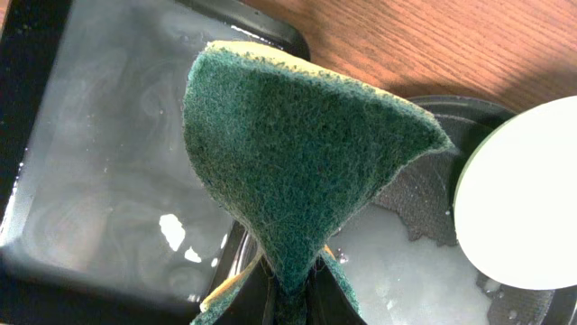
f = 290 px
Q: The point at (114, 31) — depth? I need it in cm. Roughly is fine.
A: 22
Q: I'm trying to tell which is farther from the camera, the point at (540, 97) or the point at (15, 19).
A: point at (540, 97)
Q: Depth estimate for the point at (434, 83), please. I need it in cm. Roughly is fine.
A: 27
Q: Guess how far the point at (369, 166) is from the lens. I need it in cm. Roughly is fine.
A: 8
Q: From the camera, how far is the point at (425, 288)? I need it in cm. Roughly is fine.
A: 29
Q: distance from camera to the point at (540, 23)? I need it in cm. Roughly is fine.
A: 27
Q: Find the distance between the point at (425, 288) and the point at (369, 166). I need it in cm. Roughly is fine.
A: 28
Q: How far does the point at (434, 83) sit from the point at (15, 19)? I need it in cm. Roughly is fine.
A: 31
